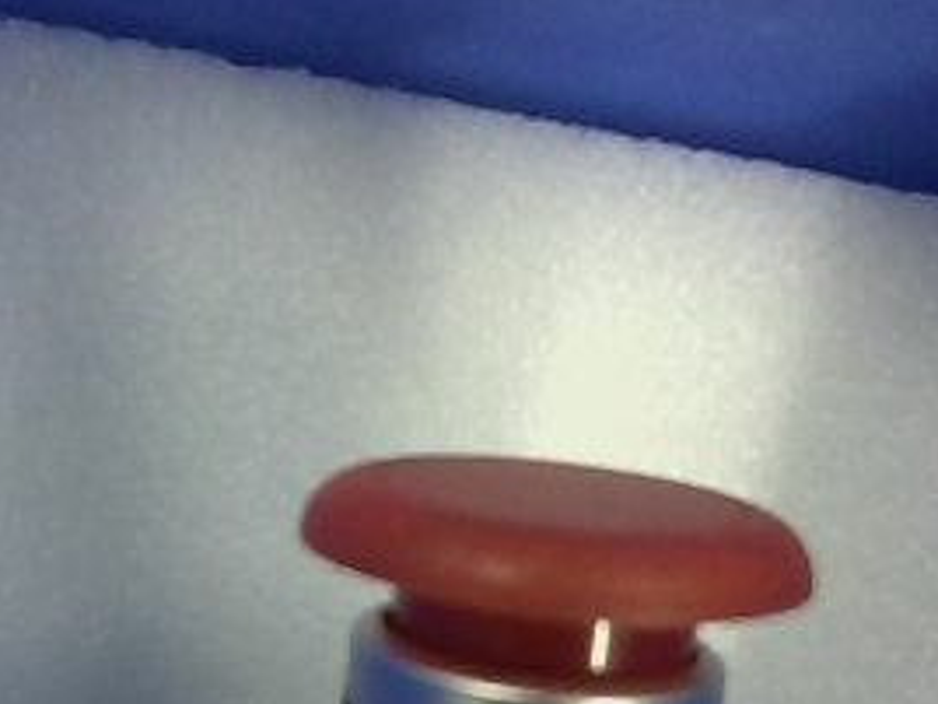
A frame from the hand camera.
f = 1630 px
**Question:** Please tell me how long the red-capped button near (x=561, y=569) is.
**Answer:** 40 mm

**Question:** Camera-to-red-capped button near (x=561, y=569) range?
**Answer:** 122 mm

